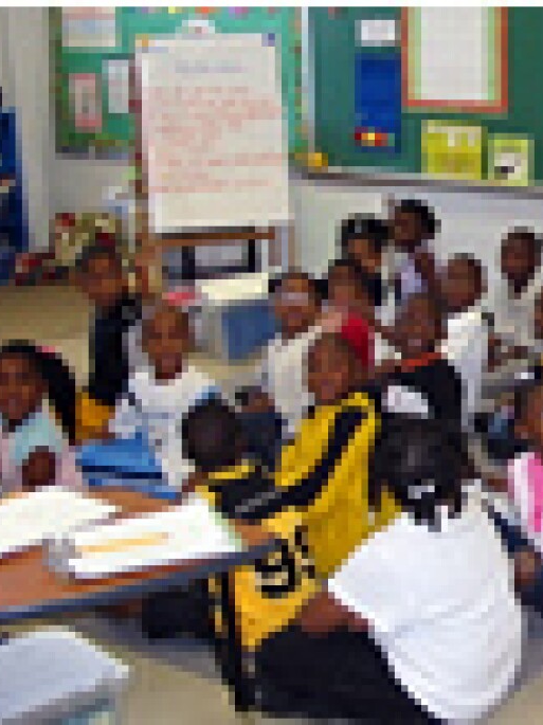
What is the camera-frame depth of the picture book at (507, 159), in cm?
605.9
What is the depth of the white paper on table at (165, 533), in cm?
215.6
